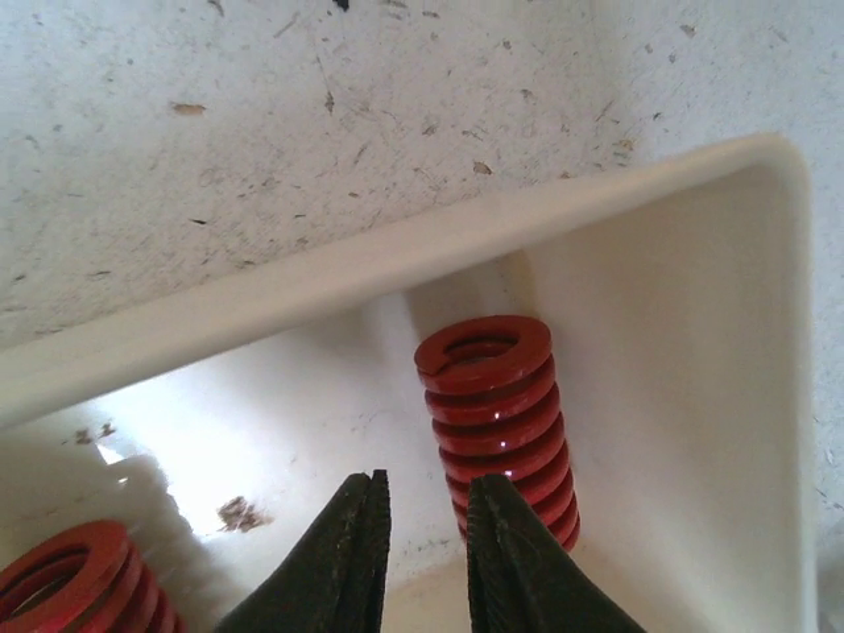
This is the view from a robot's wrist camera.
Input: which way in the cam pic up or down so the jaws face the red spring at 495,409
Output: up
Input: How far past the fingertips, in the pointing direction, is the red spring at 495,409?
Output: 0.012 m
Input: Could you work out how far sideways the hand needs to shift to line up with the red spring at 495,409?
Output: right: 0.012 m
